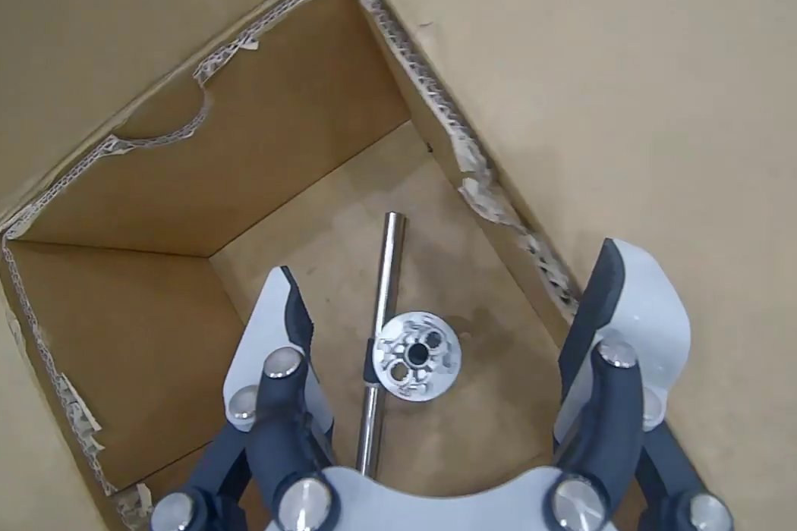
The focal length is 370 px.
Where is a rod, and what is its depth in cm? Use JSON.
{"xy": [387, 289], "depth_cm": 29.2}
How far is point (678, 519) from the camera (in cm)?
6.9
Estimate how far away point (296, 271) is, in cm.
31.6
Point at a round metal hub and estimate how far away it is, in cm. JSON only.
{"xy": [417, 356], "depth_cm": 24.2}
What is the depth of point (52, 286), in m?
0.191
